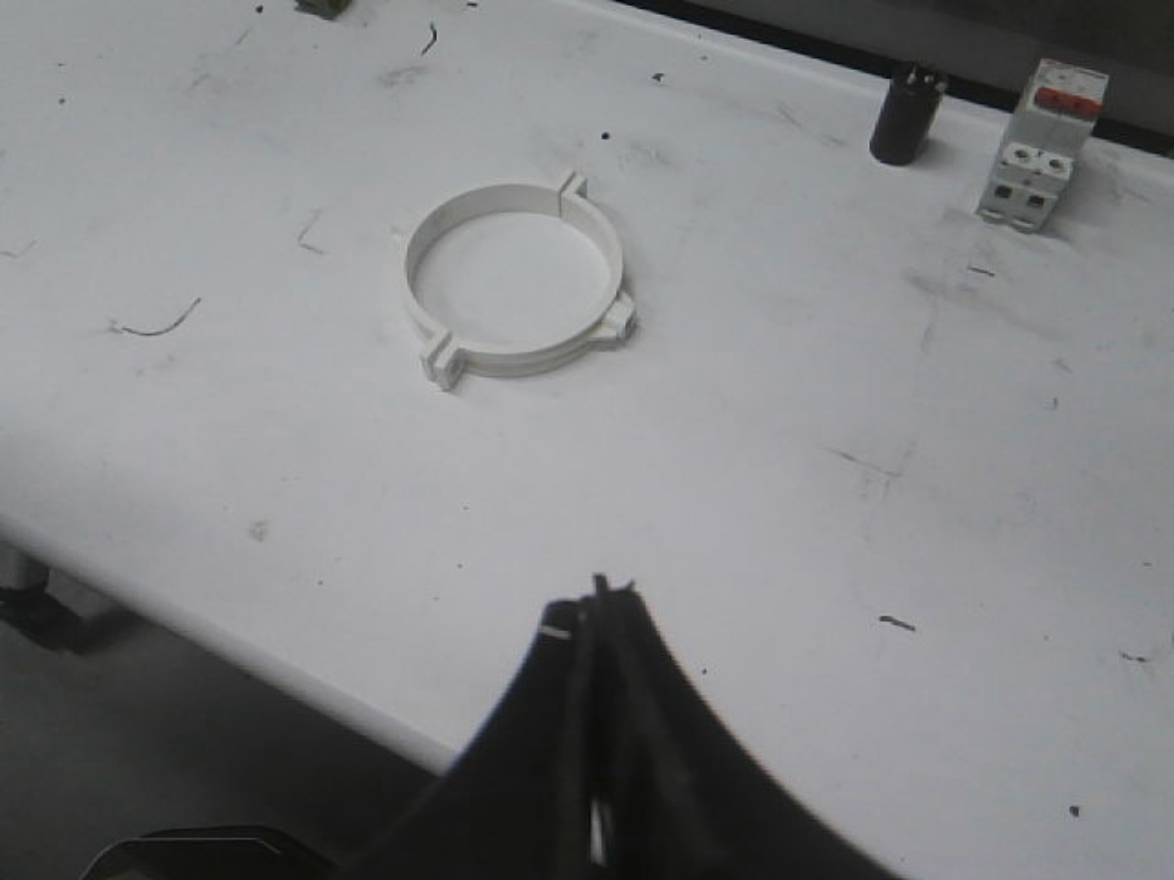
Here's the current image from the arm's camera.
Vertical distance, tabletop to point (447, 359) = 1.8 cm.
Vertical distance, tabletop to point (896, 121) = 2.8 cm.
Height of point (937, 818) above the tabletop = 0.0 cm.
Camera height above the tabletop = 38.3 cm.
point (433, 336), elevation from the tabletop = 1.7 cm.
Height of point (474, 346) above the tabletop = 1.8 cm.
